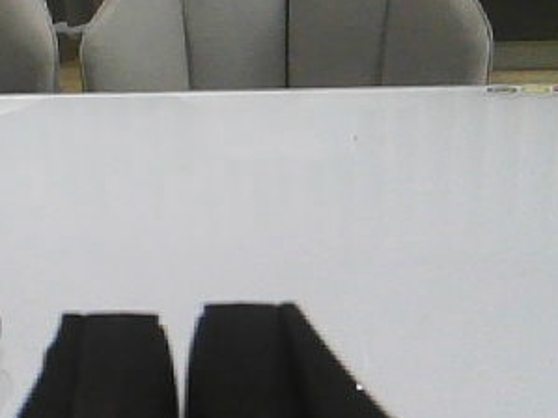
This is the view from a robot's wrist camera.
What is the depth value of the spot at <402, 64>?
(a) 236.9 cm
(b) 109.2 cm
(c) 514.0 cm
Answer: b
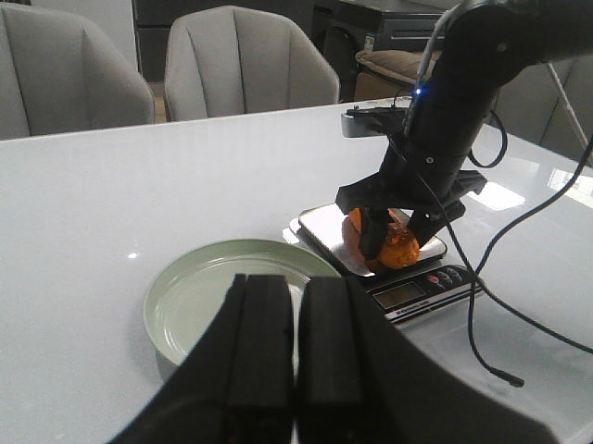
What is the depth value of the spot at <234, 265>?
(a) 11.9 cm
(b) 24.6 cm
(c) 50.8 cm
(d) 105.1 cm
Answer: c
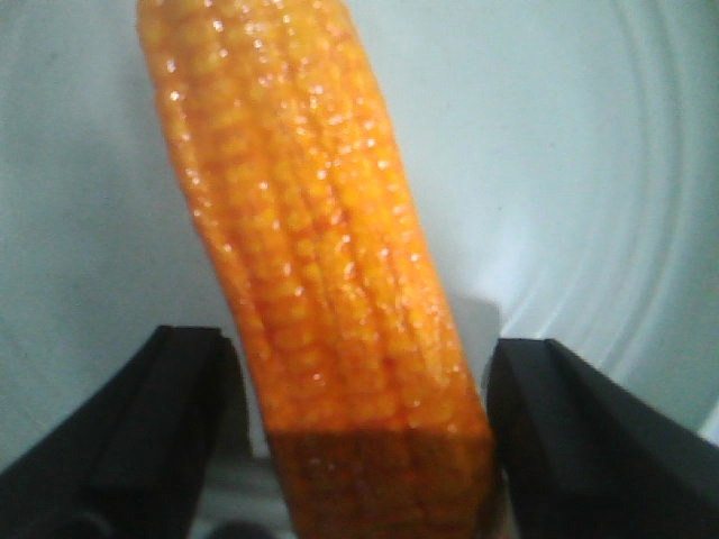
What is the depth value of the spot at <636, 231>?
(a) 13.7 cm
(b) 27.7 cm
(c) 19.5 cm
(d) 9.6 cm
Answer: a
